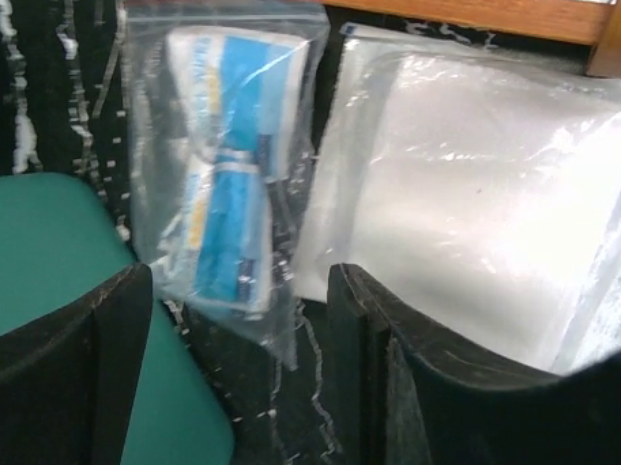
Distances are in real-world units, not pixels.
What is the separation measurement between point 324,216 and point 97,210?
0.099 metres

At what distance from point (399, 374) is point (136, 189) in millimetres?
163

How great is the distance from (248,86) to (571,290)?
105 millimetres

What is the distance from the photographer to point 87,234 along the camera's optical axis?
0.670 ft

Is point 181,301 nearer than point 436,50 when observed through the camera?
No

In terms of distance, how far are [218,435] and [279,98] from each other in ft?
0.427

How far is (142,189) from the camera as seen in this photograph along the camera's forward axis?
8.42 inches

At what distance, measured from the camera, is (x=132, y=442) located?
0.172 meters

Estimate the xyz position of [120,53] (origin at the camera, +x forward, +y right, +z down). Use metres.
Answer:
(0.205, -0.075, -0.071)

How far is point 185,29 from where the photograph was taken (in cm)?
17.3

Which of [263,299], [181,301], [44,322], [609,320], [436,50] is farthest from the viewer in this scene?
[181,301]

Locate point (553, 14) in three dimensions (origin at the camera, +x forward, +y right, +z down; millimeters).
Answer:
(121, 54, -49)

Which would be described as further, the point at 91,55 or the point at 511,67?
the point at 91,55

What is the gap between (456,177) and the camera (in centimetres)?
14.5

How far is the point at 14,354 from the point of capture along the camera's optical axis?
0.078 meters

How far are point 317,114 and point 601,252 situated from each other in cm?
9.2

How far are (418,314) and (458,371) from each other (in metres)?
0.031

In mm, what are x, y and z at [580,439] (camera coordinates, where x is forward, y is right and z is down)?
(44, 21, 16)

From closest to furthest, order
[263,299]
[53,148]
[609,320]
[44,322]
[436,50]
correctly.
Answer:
[44,322] → [609,320] → [436,50] → [263,299] → [53,148]

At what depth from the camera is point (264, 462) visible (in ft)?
0.709

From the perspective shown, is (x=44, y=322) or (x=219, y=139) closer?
(x=44, y=322)

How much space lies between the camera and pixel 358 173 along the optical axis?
16.9cm

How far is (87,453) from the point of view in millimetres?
89
